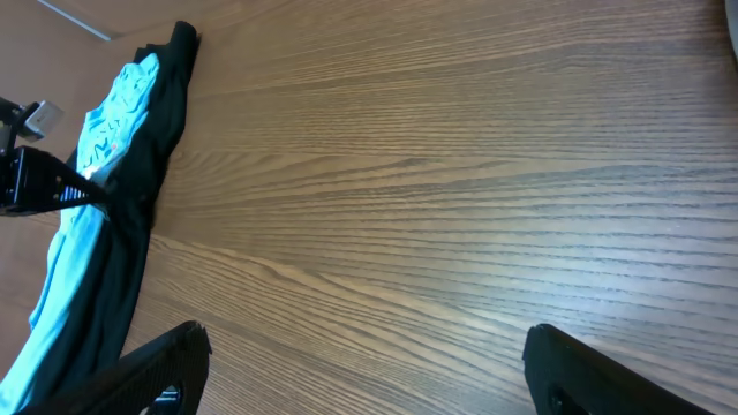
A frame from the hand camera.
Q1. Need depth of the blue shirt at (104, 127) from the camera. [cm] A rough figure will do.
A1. About 66 cm.

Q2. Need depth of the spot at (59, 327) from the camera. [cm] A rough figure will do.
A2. About 51 cm.

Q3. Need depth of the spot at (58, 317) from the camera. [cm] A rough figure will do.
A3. About 51 cm.

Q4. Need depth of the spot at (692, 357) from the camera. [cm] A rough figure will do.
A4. About 21 cm.

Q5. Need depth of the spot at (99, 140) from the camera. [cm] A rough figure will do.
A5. About 65 cm.

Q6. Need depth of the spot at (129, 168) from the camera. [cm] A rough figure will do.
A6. About 52 cm.

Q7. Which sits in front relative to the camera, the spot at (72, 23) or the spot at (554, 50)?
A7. The spot at (554, 50).

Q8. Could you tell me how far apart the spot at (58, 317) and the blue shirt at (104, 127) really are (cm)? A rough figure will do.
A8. About 33 cm.

